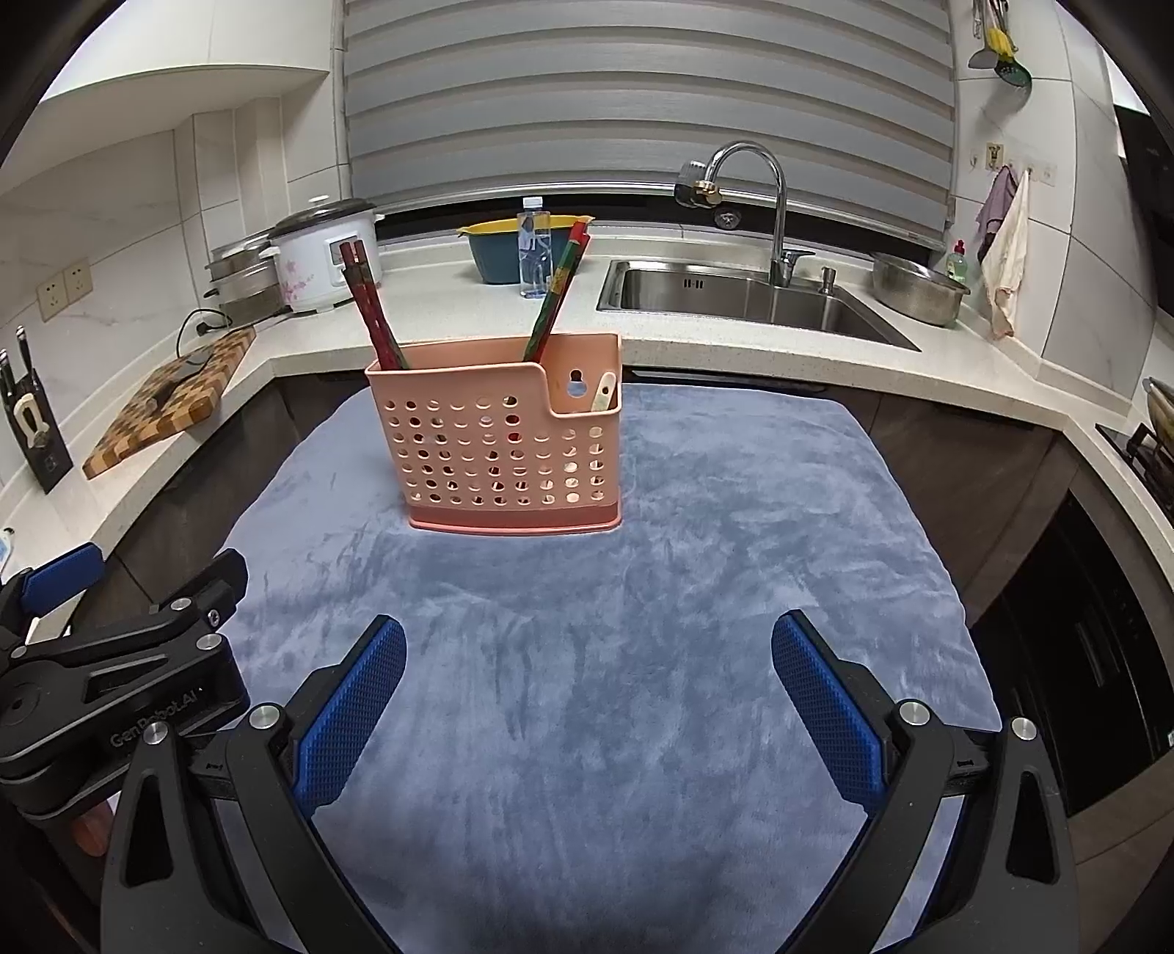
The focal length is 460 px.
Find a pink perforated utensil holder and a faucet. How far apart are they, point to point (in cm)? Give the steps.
Pink perforated utensil holder: at (499, 442), depth: about 31.7 cm
Faucet: at (695, 190), depth: about 68.8 cm
Difference across the image: about 58.2 cm
Depth difference = 68.8 - 31.7 = 37.1 cm
Total distance = sqrt(difference across the image^2 + depth difference^2) = sqrt(58.2^2 + 37.1^2) = 69.0 cm
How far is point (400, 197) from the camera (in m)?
0.960
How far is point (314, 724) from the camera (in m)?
0.067
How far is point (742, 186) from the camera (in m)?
0.889
